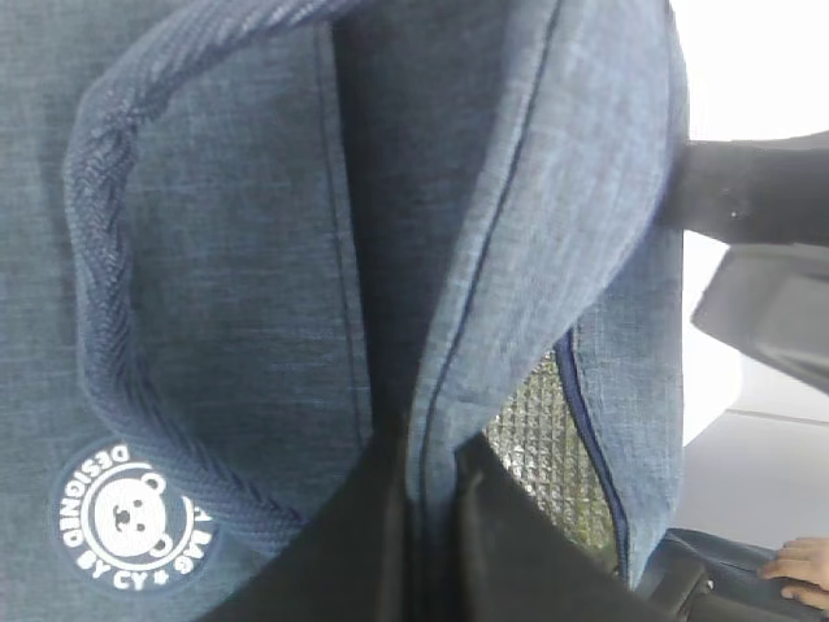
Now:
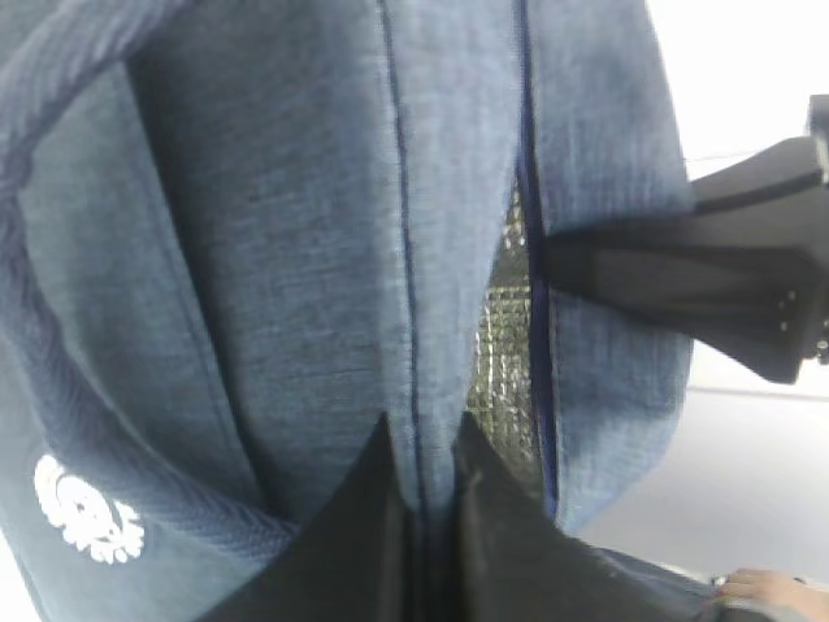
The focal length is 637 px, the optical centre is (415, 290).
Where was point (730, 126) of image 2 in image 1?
out of view
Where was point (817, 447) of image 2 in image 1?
out of view
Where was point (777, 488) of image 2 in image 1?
out of view
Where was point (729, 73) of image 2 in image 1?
out of view
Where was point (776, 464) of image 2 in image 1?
out of view
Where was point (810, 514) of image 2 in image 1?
out of view
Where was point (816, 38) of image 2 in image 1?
out of view
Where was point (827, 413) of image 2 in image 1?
out of view
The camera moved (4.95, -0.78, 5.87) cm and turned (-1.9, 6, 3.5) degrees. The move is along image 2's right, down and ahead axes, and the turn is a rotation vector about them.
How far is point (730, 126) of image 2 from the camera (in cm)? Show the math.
Same point in image 1: out of view, so can't triangulate
Depth: about 73.9 cm
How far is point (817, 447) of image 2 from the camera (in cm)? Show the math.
Same point in image 1: out of view, so can't triangulate
Depth: about 84.0 cm
